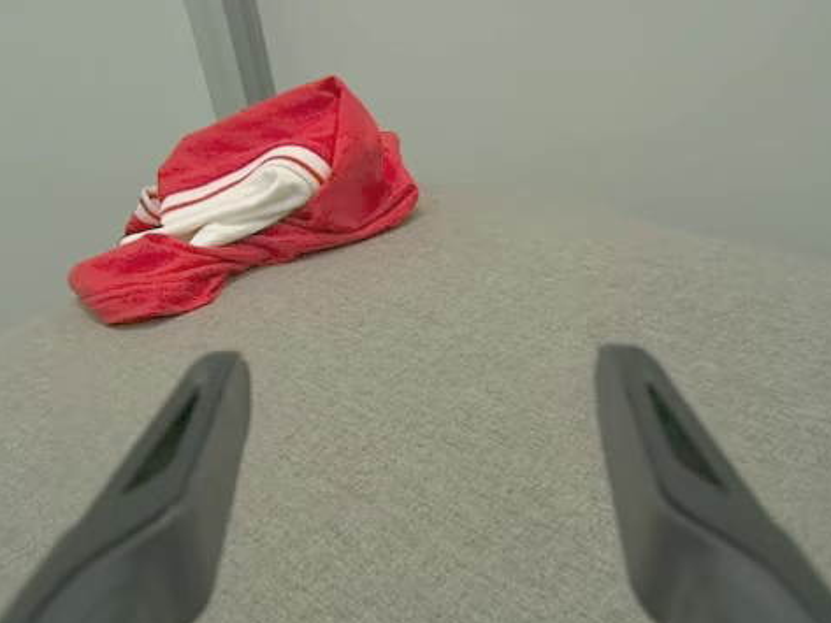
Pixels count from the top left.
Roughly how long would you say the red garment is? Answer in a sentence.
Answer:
It comes to about 19.6 centimetres.
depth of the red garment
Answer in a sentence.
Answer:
It's roughly 48.4 centimetres from the lens.
